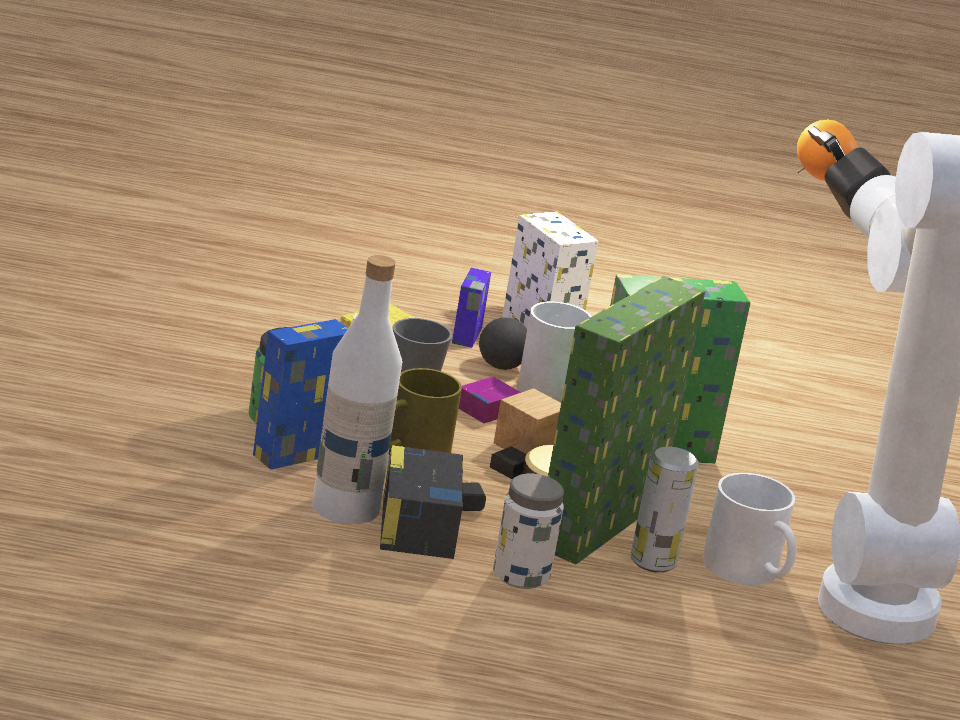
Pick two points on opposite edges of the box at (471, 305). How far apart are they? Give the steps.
Physical span: about 10.0 cm
Edge pixels: (465, 345), (477, 269)
Apparent span = sqrt((477 - 465)^2 + (345 - 269)^2) = 77 px
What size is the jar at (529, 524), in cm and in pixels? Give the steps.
Physical span: about 12.3 cm
Edge pixels: (518, 587), (539, 474)
Apparent span = sqrt((539 - 518)^2 + (587 - 474)^2) = 115 px
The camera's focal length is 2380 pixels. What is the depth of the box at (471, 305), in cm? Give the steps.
Depth = focal length * physical span / apparent span = 2380 * 10.0 / 77 = 309.1 cm
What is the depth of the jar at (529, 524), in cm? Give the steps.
Depth = focal length * physical span / apparent span = 2380 * 12.3 / 115 = 254.6 cm
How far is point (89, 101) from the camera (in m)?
3.688
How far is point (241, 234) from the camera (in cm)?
330.6
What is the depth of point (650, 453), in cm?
269.0
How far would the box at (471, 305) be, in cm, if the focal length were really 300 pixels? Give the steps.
Depth = focal length * physical span / apparent span = 300 * 10.0 / 77 = 39.0 cm
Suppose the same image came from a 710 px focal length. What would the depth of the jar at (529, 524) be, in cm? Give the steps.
Depth = focal length * physical span / apparent span = 710 * 12.3 / 115 = 75.9 cm
